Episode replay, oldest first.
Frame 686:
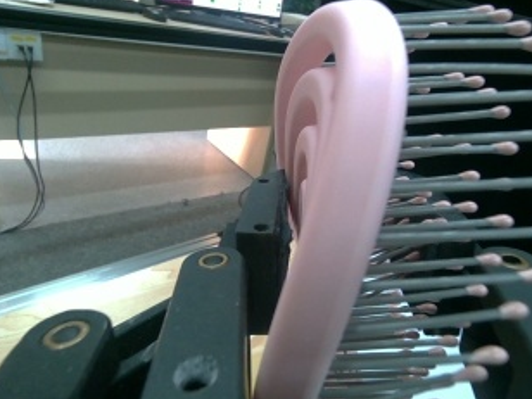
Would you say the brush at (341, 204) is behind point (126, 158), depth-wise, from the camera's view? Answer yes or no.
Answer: No
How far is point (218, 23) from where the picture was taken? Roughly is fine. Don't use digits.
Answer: One hundred thirty-eight centimetres
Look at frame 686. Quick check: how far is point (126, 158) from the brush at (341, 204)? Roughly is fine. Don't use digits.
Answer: Two hundred eight centimetres
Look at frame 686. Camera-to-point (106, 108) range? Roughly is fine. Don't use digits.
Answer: One hundred forty centimetres
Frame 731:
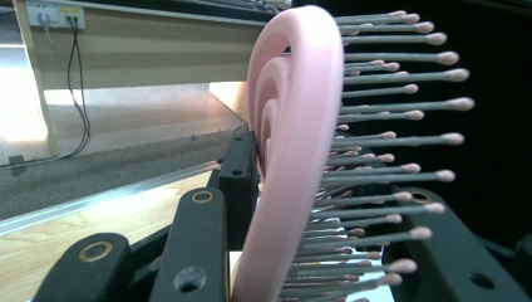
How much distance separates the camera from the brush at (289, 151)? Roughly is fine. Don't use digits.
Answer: Five centimetres
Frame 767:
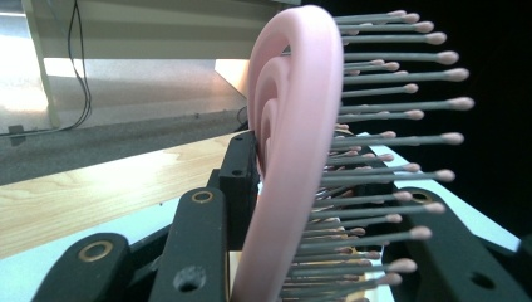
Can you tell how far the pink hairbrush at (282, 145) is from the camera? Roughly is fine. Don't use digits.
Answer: Five centimetres
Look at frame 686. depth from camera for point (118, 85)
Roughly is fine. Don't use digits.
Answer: One hundred thirty-eight centimetres
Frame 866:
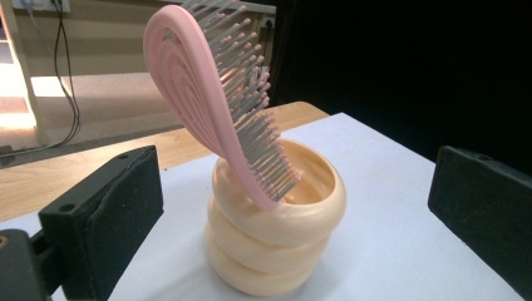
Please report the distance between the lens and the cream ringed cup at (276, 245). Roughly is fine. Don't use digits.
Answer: Nineteen centimetres
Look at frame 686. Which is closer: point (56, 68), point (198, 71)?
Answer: Point (56, 68)
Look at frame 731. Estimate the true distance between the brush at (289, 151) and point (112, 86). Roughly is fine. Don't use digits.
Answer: One hundred forty-seven centimetres
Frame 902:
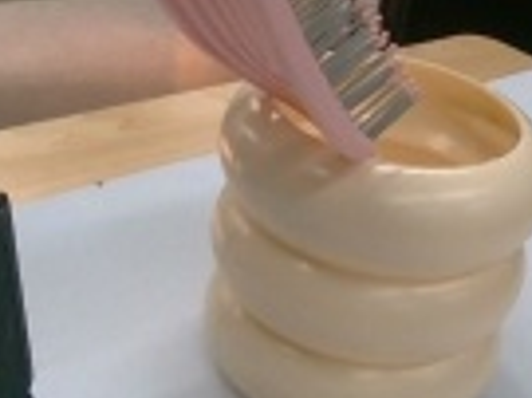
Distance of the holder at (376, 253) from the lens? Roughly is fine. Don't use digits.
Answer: Twenty-three centimetres
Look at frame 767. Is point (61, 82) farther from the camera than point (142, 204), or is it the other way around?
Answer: Point (61, 82)
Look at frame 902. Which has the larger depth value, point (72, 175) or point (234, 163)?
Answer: Point (72, 175)
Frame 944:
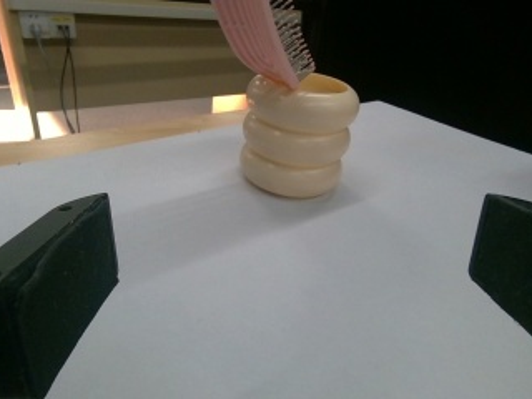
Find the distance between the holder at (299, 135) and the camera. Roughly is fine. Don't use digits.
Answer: Thirty-one centimetres
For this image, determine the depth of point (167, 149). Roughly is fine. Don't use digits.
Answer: Forty-one centimetres
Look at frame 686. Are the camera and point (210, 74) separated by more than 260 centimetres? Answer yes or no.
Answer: No
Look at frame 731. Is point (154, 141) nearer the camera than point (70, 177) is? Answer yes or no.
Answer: No
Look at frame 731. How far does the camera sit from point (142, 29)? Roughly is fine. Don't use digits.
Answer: One hundred twenty-four centimetres
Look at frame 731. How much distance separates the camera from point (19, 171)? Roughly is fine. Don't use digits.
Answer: One hundred nineteen centimetres
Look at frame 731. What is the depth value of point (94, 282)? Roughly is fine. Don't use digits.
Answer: Five centimetres
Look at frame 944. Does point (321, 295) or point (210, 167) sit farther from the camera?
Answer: Point (210, 167)
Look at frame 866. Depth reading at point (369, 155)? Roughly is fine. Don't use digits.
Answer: Forty-five centimetres
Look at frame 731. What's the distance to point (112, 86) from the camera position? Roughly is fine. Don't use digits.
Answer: One hundred twenty-eight centimetres
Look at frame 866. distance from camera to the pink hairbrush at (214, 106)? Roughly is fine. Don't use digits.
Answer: Ten centimetres
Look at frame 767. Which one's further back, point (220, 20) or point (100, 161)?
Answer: Point (220, 20)
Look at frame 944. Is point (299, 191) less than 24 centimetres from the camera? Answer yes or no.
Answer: No
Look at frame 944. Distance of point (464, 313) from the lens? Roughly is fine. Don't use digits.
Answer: Twenty-five centimetres
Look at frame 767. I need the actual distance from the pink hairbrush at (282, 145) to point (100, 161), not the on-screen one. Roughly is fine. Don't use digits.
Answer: One hundred thirty-five centimetres
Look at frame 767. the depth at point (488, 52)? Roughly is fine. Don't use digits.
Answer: Seventy-eight centimetres
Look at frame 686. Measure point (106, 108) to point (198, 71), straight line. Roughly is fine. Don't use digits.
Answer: Thirty-seven centimetres
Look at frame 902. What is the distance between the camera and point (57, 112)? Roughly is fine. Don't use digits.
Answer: One hundred ninety centimetres
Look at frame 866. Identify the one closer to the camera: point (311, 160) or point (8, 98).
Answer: Point (311, 160)
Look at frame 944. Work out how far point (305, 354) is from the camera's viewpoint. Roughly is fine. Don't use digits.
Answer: Twenty-one centimetres
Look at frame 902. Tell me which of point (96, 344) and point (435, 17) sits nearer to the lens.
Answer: Point (96, 344)
